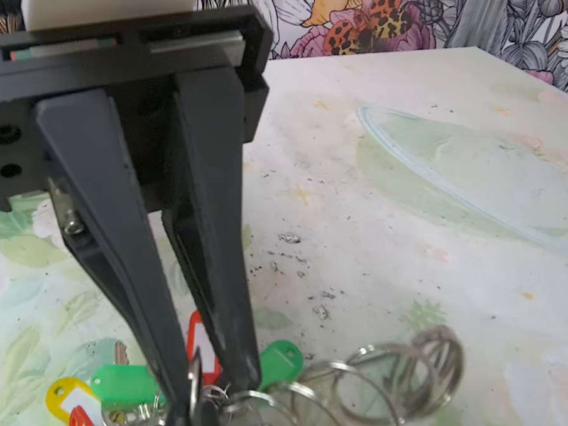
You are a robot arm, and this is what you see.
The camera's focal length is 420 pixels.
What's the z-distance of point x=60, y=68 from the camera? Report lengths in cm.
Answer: Depth: 10.1 centimeters.
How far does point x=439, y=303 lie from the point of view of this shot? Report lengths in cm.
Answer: Roughly 33.3 centimeters.
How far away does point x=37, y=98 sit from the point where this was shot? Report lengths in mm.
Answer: Approximately 97 millimeters.
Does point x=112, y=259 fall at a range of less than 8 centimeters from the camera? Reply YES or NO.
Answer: NO
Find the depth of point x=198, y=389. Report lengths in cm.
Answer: Its depth is about 9.0 centimeters.
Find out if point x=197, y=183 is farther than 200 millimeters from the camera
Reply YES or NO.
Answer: NO
